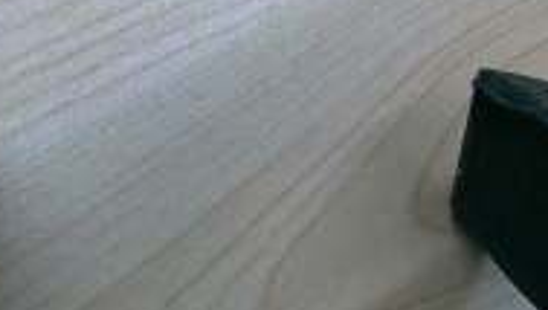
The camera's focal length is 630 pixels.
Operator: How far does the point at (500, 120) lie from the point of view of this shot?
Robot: 8.9 cm
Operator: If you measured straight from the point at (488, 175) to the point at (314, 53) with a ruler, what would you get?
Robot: 3.8 cm
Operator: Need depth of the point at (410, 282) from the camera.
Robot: 10.5 cm
